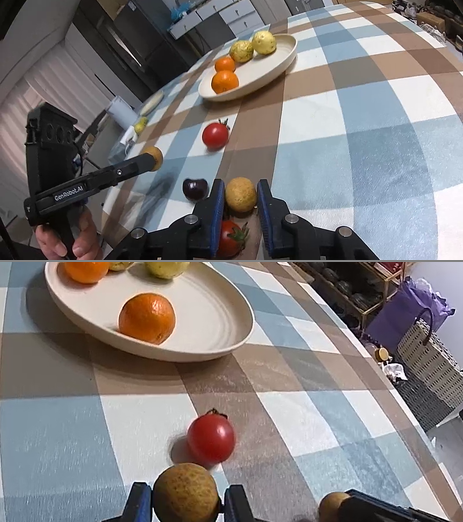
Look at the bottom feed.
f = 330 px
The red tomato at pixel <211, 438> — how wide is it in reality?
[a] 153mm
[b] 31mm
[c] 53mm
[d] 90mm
[b]
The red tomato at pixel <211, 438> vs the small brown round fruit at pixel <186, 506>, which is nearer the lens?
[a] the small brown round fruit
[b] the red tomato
[a]
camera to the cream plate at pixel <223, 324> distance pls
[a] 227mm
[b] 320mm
[b]
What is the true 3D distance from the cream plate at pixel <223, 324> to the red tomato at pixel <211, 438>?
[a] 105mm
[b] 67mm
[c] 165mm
[c]
